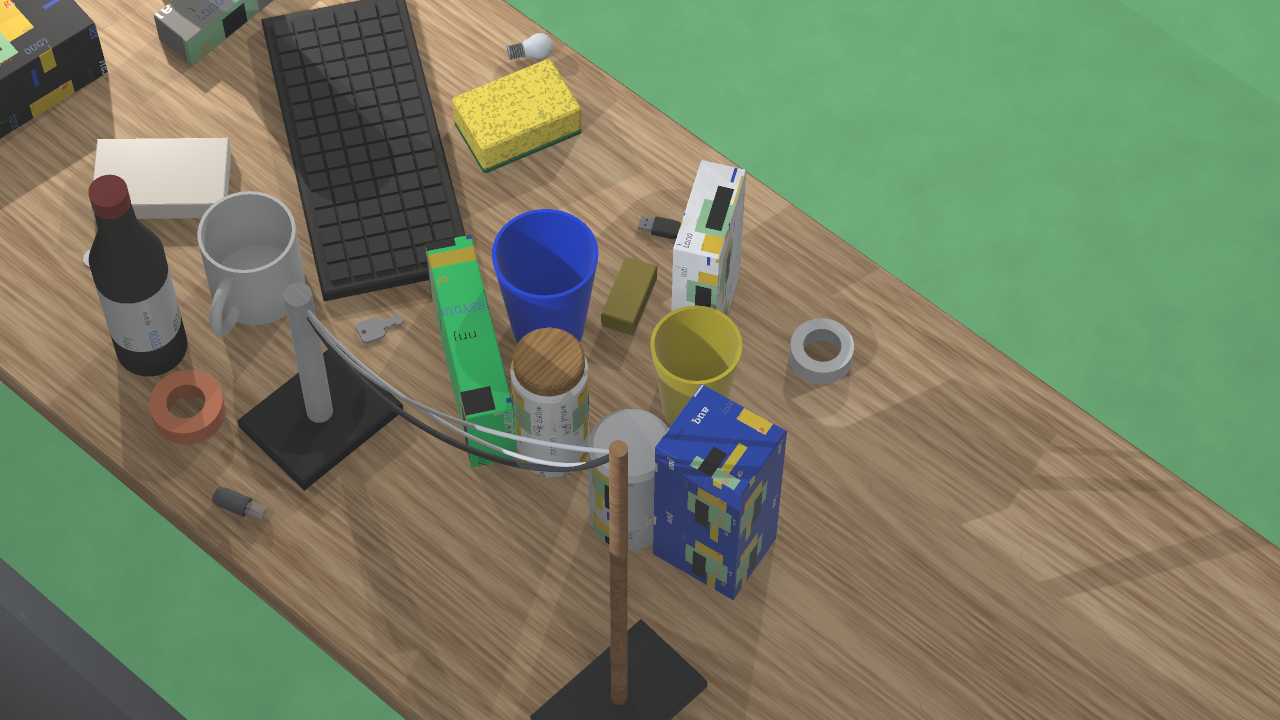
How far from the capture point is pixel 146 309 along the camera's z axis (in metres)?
2.235

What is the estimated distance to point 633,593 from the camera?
7.286 feet

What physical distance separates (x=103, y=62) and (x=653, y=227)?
0.515 metres

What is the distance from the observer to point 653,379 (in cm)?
232.2

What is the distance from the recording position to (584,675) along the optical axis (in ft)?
7.112

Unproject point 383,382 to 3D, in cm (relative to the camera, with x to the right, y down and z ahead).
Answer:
(-19.4, 1.7, 210.6)

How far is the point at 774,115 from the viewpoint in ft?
10.619

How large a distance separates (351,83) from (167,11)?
17.7cm

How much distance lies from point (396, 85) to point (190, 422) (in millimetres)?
377

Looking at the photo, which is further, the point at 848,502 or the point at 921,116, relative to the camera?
the point at 921,116

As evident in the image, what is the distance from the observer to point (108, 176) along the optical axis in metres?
2.144

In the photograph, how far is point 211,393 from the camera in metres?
2.291

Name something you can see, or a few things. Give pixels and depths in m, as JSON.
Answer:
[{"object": "mug", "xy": [249, 259], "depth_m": 2.376}, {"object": "plug", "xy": [239, 504], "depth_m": 2.245}]

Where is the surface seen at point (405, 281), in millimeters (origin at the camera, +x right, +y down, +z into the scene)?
(-199, -67, 2361)

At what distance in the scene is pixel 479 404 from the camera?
7.266 ft

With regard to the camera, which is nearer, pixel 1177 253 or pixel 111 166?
pixel 111 166

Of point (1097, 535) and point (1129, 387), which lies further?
point (1129, 387)

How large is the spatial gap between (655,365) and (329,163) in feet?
1.254
